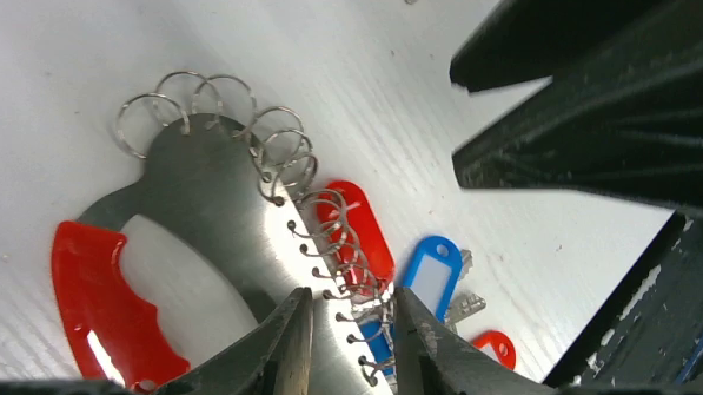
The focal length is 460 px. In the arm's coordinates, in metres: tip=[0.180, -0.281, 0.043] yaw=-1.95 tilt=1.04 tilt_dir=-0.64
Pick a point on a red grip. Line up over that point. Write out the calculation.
Red grip: pixel (86, 309)
Where the gripper would land: (317, 294)
Gap right in the picture ≈ -0.078 m
Gap up in the picture ≈ -0.004 m
Picture right, in the arm's axes = (cos(yaw), sin(yaw)) = (cos(-1.95), sin(-1.95)) = (-0.370, -0.929)
Picture up, in the arm's axes = (-sin(yaw), cos(yaw)) = (0.929, -0.370)
Move = gap right × picture right + gap up × picture up = -0.078 × (-0.370, -0.929) + (-0.004) × (0.929, -0.370) = (0.025, 0.074) m
Target = tip + move = (0.180, -0.281) + (0.025, 0.074) = (0.205, -0.207) m
Distance to move = √(0.025² + 0.074²) = 0.078 m
Lined up already (within 0.02 m)? 0.078 ≥ 0.02, so no
